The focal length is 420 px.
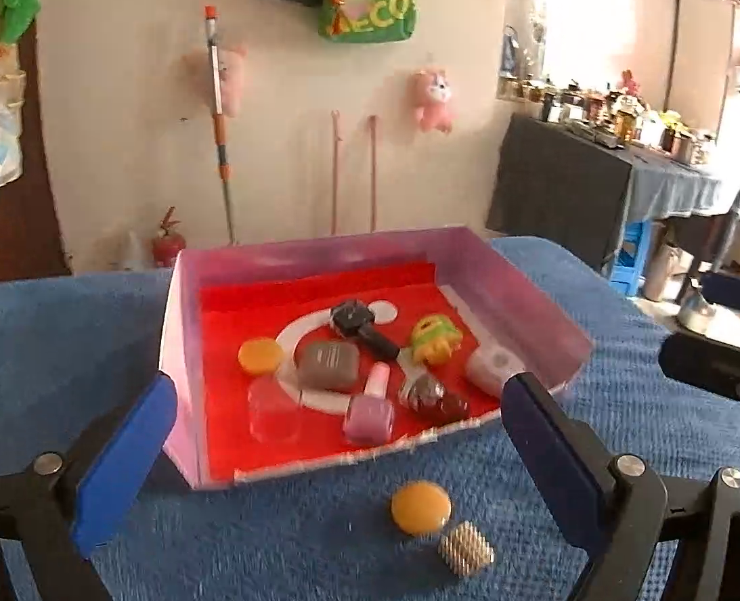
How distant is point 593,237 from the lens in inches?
50.79

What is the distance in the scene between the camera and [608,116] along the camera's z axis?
4.911 ft

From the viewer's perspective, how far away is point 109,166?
118.5 centimetres

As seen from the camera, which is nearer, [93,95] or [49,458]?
[49,458]

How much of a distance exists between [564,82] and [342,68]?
1.05 metres

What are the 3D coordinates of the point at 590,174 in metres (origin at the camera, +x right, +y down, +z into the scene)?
(0.765, -0.409, 1.249)

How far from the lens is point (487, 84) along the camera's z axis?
1.47m

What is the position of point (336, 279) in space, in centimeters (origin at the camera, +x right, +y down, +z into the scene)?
(-3.4, -2.2, 42.4)

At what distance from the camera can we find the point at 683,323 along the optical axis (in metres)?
1.67

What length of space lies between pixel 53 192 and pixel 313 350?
1409 mm

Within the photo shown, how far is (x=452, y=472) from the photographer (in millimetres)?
275

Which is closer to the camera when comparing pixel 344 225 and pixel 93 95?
pixel 93 95

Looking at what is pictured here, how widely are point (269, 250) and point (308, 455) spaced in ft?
0.66

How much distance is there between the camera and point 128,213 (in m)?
1.30

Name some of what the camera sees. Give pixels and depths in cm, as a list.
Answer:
- pink-walled box (516, 287): 39.2 cm
- grey-brown case (327, 365): 33.1 cm
- orange round lid (420, 509): 23.4 cm
- small ribbed silver cylinder (466, 548): 20.8 cm
- pink nail polish bottle (371, 416): 28.8 cm
- yellow-green toy (435, 342): 34.7 cm

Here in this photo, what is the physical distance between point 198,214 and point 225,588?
1.41m

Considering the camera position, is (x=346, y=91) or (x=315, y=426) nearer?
(x=315, y=426)

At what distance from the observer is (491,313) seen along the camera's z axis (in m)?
0.43
